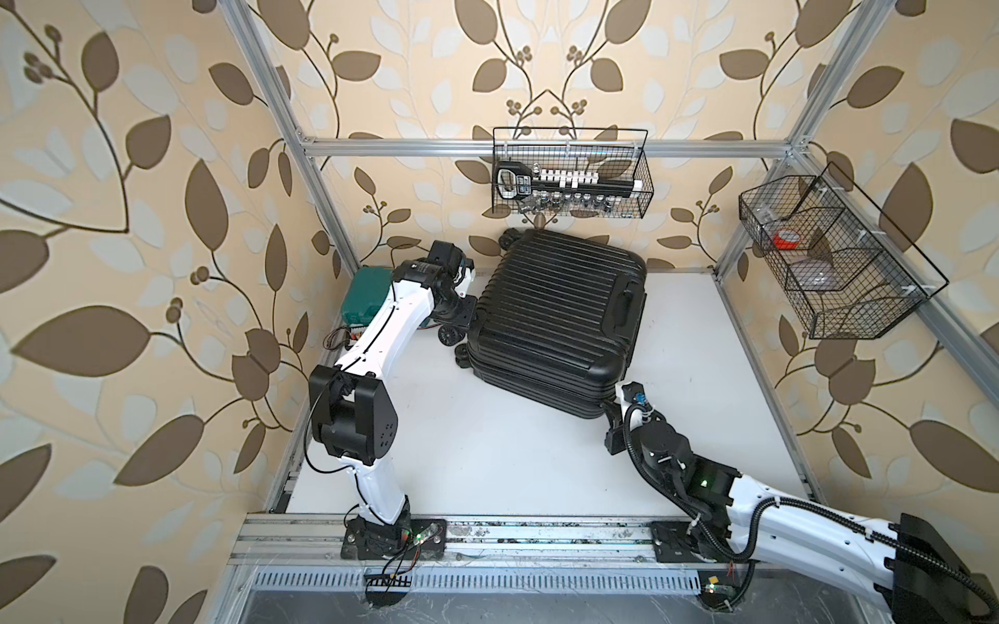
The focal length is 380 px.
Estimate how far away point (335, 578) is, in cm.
72.3
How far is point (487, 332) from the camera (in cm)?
85.1
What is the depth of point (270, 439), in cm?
84.5
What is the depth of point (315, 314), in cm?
102.8
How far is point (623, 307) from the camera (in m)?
0.902
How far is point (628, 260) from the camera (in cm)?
95.8
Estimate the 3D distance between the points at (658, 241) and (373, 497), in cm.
102.3
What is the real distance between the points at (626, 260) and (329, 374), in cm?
72.7
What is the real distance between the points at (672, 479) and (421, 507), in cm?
53.9
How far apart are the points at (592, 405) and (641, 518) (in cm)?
24.2
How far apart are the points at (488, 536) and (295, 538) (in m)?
0.393
